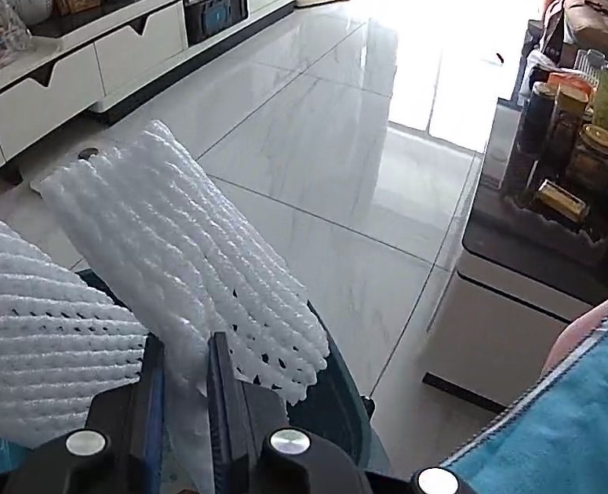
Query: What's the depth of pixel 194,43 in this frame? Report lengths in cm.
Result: 191 cm
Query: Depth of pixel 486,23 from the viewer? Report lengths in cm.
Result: 280 cm
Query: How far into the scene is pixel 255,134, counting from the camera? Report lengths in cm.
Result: 168 cm
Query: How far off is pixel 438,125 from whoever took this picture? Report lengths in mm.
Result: 1834 mm
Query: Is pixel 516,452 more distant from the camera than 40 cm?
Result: No
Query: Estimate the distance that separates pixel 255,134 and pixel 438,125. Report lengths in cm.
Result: 74 cm
